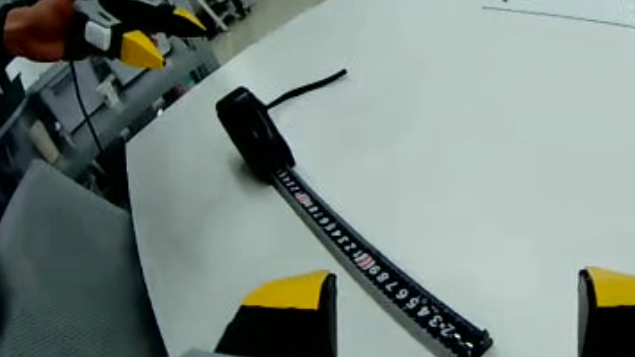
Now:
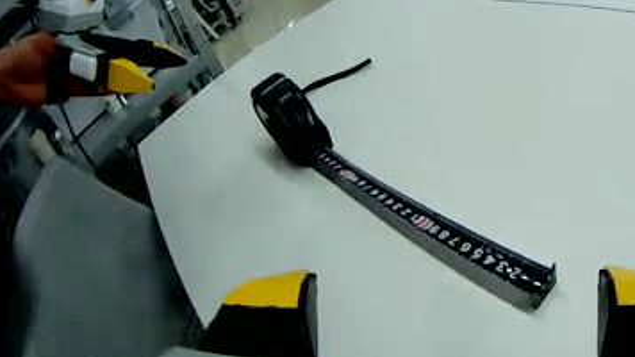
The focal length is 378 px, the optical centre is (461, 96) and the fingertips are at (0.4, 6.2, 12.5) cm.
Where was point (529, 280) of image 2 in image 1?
[461, 339]
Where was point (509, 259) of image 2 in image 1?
[443, 314]
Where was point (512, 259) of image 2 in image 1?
[447, 315]
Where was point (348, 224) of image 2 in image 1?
[301, 250]
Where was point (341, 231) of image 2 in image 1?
[294, 257]
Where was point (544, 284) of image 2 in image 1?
[477, 346]
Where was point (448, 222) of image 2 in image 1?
[388, 263]
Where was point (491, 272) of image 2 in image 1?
[423, 326]
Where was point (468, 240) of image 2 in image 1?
[406, 286]
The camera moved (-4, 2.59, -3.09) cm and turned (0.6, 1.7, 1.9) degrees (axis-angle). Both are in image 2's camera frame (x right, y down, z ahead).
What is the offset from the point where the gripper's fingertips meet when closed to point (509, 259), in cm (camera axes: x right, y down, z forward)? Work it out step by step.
Same point in image 1: (443, 314)
Lens distortion: noticeable, but triangulation still works here
Without the rotation = (443, 314) rotated by (-0.6, -1.7, -1.9) degrees = (439, 320)
Shift in x = 439 - 509 = -70 px
Pixels from centre = 439 - 461 = -22 px
Depth = (focal length * move right - pixels from centre * move ahead) / shift = (378 * (-4) - (-22) * (-3.09)) / (-70) = (-1512 - 67.98) / (-70) = -1579.98 / (-70) = 22.6 cm
Right of the camera ≈ 3.1 cm
Down from the camera ≈ 10.5 cm
Offset = (right, down, depth) - fingertips = (3.1, 10.5, 22.6) - (0.4, 6.2, 12.5) = (2.7, 4.3, 10.1) cm
Between the fingers? no
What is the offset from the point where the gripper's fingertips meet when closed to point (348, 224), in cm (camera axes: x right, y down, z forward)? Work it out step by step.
Same point in image 1: (301, 250)
Lens distortion: too large to triangulate
Estimated depth ≈ 28.7 cm
Right of the camera ≈ -9.2 cm
Down from the camera ≈ 10.4 cm
Offset = (right, down, depth) - fingertips = (-9.2, 10.4, 28.7) - (0.4, 6.2, 12.5) = (-9.6, 4.2, 16.2) cm
Between the fingers? no
